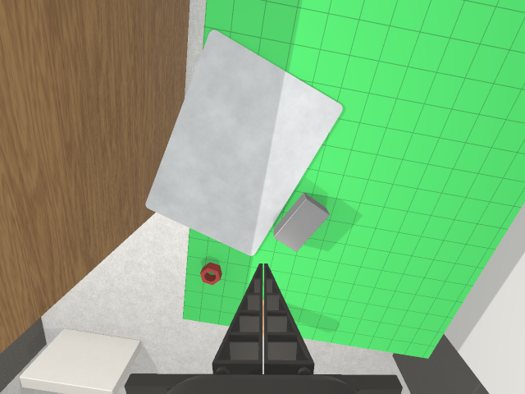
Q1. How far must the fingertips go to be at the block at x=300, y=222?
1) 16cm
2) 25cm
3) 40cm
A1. 2) 25cm

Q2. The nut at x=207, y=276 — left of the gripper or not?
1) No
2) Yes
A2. 2) Yes

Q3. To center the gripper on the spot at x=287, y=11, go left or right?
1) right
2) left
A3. 1) right

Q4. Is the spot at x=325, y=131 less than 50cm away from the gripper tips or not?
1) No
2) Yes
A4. 2) Yes

